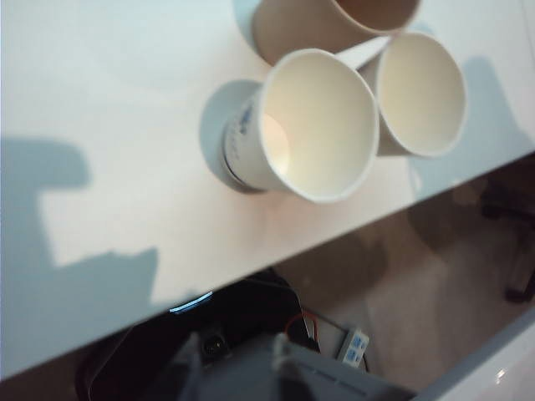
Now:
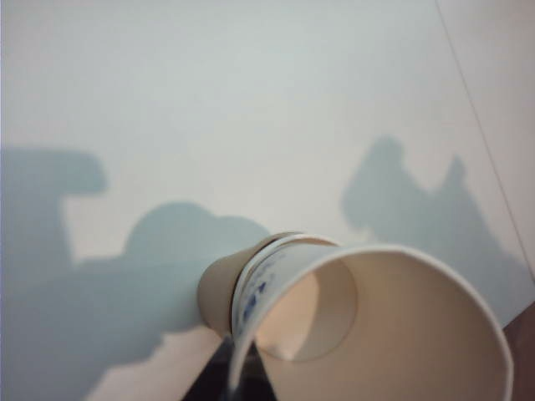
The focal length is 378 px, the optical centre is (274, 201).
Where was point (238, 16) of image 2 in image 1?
out of view
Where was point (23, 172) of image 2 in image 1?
out of view
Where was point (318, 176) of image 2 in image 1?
out of view
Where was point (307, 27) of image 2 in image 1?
out of view
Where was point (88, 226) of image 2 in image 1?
out of view
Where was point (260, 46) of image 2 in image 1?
out of view
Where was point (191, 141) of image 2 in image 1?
out of view
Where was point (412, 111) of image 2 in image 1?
out of view
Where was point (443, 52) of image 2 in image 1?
out of view
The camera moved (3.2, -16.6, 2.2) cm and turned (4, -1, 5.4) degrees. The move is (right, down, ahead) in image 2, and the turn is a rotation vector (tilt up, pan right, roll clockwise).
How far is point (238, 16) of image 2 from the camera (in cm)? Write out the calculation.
In image 1: out of view, so can't triangulate
Depth ≈ 29.5 cm
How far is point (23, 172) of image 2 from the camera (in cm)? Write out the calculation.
In image 1: out of view, so can't triangulate
Depth ≈ 21.9 cm
